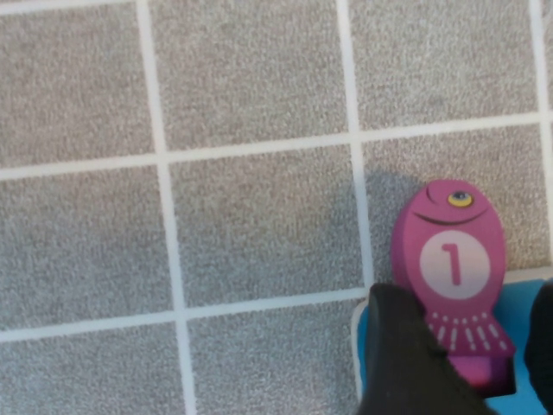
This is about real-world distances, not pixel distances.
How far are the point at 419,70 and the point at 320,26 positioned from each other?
2.6cm

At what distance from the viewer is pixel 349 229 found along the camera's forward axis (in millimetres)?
128

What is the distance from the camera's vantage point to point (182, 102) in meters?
0.127

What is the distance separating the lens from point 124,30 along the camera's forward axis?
0.413ft

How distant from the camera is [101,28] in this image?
4.95 inches

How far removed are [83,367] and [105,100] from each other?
64mm

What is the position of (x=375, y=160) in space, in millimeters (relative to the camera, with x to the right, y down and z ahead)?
(24, -13, 128)

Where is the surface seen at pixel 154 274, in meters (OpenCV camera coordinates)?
(-0.030, 0.015, 0.127)

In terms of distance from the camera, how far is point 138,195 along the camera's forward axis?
127 millimetres

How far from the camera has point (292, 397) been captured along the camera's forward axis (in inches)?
5.08

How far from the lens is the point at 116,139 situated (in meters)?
0.126

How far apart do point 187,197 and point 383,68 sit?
0.057 metres

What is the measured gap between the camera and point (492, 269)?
11.4 centimetres

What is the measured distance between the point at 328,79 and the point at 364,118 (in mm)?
13

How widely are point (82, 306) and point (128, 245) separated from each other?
0.060 feet

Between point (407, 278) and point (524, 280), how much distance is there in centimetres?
3.2

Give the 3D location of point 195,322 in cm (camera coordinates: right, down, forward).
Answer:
(-2.0, 2.7, 12.8)

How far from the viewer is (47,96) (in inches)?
4.94
